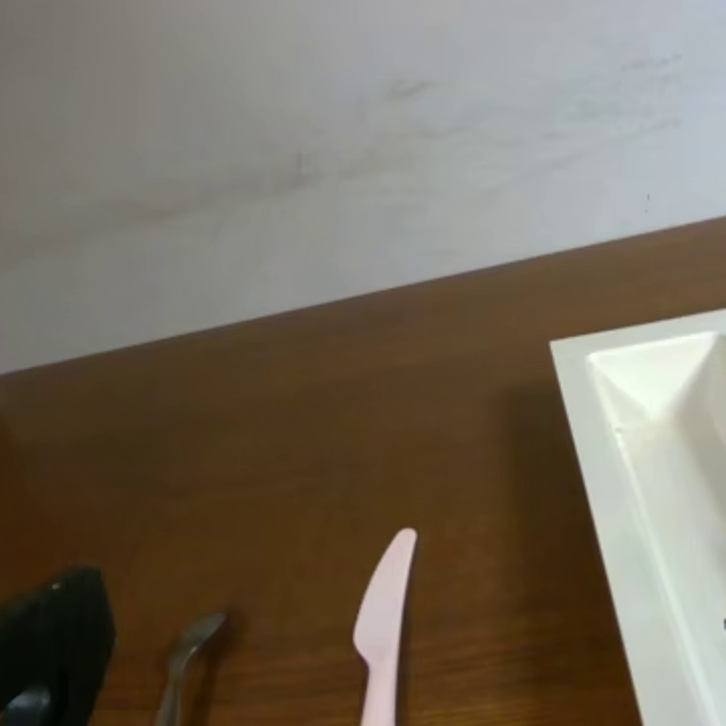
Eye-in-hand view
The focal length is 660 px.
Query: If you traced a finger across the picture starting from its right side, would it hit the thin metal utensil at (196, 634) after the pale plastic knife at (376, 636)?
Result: Yes
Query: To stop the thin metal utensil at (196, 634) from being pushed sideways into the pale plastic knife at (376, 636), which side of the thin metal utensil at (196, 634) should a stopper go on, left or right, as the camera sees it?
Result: Right
